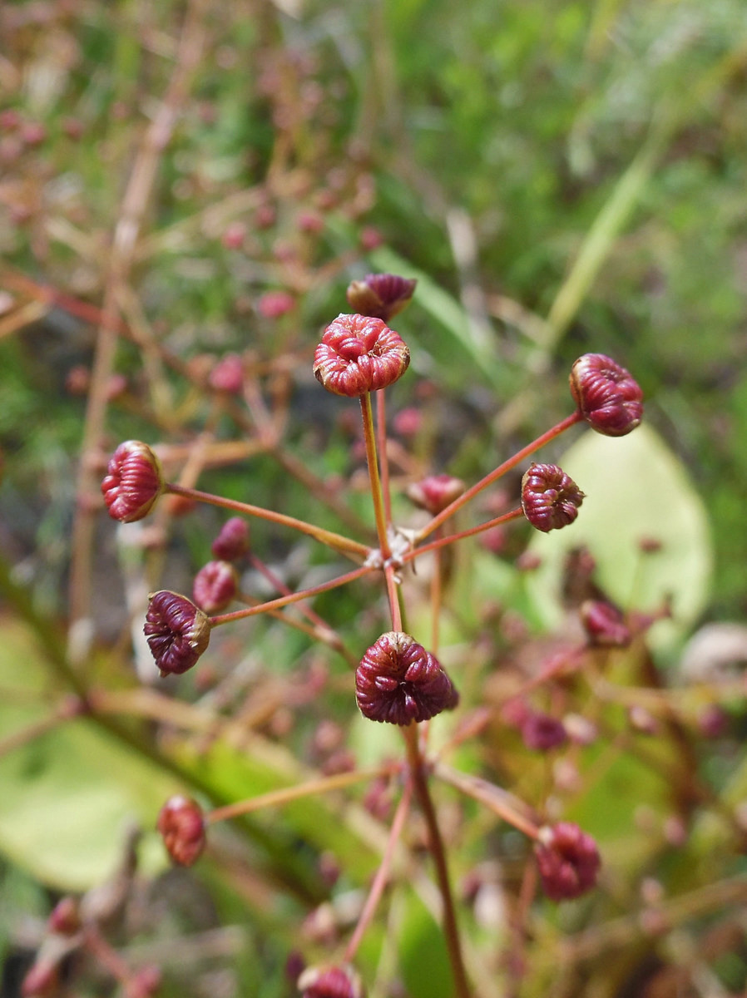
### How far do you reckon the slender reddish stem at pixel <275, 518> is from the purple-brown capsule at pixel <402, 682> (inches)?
0.5

